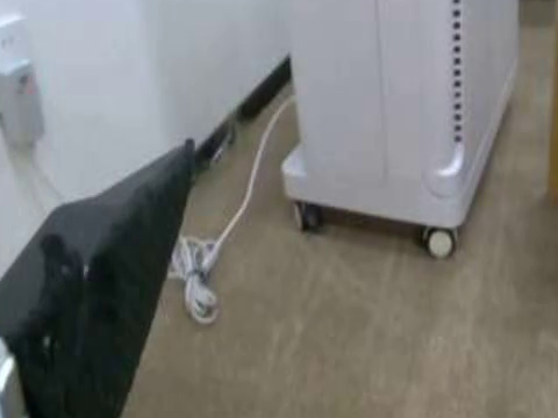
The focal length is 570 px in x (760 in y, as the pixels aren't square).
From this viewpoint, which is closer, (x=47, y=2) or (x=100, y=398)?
(x=100, y=398)

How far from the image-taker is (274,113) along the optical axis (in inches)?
55.55

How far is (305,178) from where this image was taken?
0.991 meters

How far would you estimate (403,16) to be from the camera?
77.7 centimetres

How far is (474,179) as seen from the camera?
91.4 centimetres

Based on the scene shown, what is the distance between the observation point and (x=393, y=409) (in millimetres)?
718

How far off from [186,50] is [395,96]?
20.25 inches

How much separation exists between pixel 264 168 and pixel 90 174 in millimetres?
369

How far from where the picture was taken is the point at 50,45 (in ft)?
2.946

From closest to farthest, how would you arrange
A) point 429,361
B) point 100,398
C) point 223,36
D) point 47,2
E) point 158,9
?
point 100,398, point 429,361, point 47,2, point 158,9, point 223,36

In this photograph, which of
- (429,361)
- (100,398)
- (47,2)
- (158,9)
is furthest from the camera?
(158,9)

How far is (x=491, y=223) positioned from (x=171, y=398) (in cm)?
55.5

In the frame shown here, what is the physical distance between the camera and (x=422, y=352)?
776 mm

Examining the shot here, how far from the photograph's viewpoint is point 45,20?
0.885 metres

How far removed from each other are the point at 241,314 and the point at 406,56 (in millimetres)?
392

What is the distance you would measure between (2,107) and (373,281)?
561mm

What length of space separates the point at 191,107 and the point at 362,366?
61.2 centimetres

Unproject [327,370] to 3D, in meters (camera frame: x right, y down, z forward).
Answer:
(0.070, 0.167, 0.791)

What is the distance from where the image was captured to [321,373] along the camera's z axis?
79.0 centimetres

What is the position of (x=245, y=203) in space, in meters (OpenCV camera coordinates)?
(-0.060, -0.010, 1.141)

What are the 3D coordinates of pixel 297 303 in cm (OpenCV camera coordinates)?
(3.2, 11.0, 90.3)

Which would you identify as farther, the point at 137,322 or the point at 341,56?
the point at 341,56

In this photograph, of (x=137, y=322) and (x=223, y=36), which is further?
(x=223, y=36)
